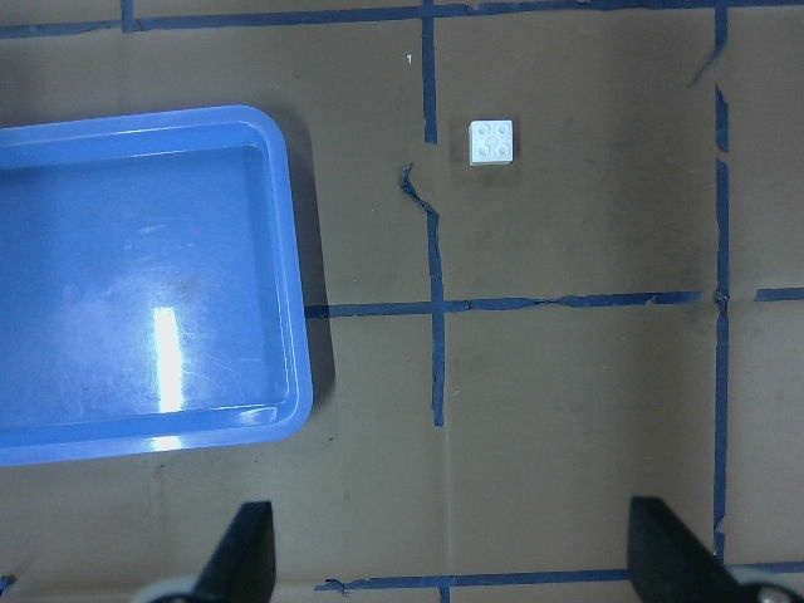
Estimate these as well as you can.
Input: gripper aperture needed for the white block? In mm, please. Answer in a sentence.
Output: I'd say 32mm.
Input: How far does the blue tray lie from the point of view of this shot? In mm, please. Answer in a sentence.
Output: The camera is 487mm from the blue tray.
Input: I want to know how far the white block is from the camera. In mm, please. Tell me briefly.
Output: Roughly 457mm.
